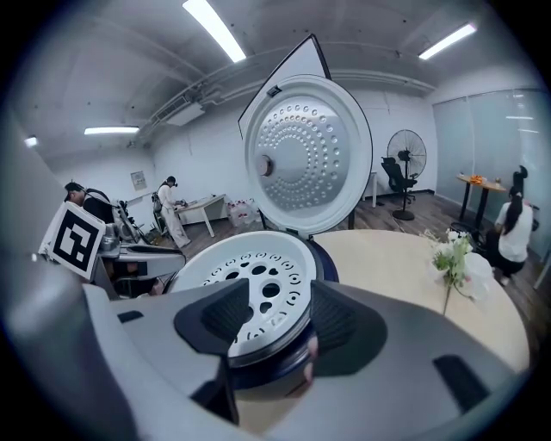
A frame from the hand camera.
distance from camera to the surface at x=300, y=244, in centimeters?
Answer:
19.1 cm
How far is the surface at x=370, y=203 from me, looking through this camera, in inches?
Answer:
100.1 in
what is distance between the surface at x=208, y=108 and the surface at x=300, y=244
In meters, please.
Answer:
3.901 m
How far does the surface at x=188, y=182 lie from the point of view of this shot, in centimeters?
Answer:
317.0 cm
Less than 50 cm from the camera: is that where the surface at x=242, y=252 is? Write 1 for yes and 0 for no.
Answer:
1
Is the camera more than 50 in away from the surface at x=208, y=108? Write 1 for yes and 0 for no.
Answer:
1
